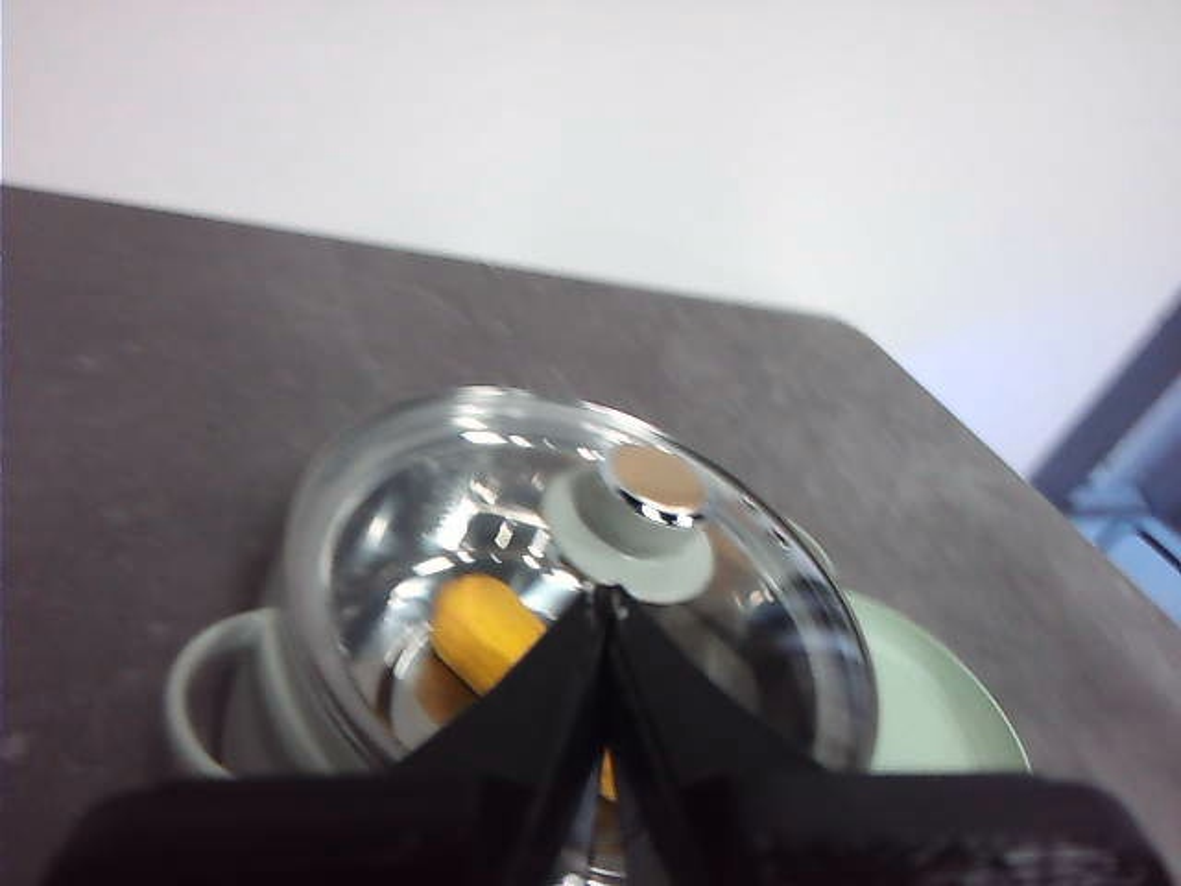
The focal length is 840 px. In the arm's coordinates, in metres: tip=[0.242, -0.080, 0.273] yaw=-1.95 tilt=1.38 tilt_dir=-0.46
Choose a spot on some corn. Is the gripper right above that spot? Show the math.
Corn: at (484, 628)
Going straight down, the gripper lands: below the picture
Gap right in the picture ≈ 0.012 m
Gap up in the picture ≈ 0.167 m
Picture right, in the arm's axes = (cos(yaw), sin(yaw)) = (cos(-1.95), sin(-1.95)) = (-0.370, -0.929)
Picture up, in the arm's axes = (-sin(yaw), cos(yaw)) = (0.929, -0.370)
Move = gap right * picture right + gap up * picture up = 0.012 * (-0.370, -0.929) + 0.167 * (0.929, -0.370) = (0.151, -0.073) m
Goal = tip + move = (0.242, -0.080) + (0.151, -0.073) = (0.393, -0.153) m
Length of the move = sqrt(0.151^2 + (-0.073)^2) = 0.168 m
Lined up (within 0.02 m)? 0.168 >= 0.02, so no
